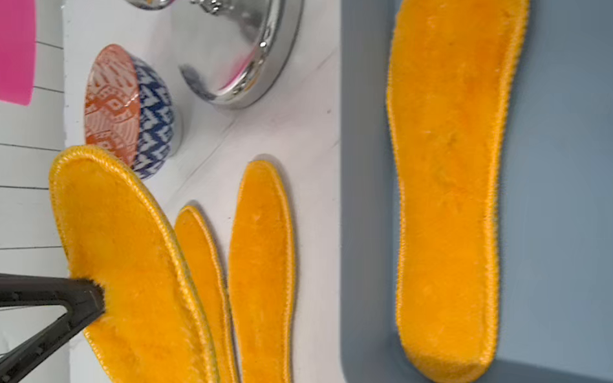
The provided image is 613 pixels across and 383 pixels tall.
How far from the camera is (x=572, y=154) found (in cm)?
18.8

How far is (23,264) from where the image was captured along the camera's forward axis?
2.312ft

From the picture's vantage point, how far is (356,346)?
0.785 feet

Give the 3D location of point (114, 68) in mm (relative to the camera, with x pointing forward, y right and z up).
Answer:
(440, -168, 99)

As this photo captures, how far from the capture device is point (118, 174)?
18.0cm

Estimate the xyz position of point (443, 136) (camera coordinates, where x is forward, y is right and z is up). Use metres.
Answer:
(0.227, 0.073, 0.026)

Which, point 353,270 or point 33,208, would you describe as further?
point 33,208

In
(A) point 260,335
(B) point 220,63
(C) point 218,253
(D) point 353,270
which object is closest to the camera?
(D) point 353,270

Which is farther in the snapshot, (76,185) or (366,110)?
(366,110)

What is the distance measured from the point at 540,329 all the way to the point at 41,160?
2.441ft

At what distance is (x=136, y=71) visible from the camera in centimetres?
39.7

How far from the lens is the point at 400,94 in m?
0.25

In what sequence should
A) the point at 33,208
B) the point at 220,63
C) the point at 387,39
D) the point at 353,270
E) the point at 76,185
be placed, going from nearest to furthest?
1. the point at 76,185
2. the point at 353,270
3. the point at 387,39
4. the point at 220,63
5. the point at 33,208

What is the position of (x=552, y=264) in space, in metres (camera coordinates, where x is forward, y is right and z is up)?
(0.190, 0.117, -0.032)

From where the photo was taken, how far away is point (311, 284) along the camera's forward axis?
0.31 metres

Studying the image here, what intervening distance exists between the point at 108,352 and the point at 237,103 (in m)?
0.21

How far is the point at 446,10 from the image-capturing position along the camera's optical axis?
229mm

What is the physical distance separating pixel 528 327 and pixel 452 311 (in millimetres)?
39

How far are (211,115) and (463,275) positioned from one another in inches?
10.93

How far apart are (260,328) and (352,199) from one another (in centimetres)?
14.9

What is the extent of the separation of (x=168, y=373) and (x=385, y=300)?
12.4 cm

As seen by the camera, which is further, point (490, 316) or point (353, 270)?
point (353, 270)

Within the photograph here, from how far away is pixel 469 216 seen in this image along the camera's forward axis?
21.3cm
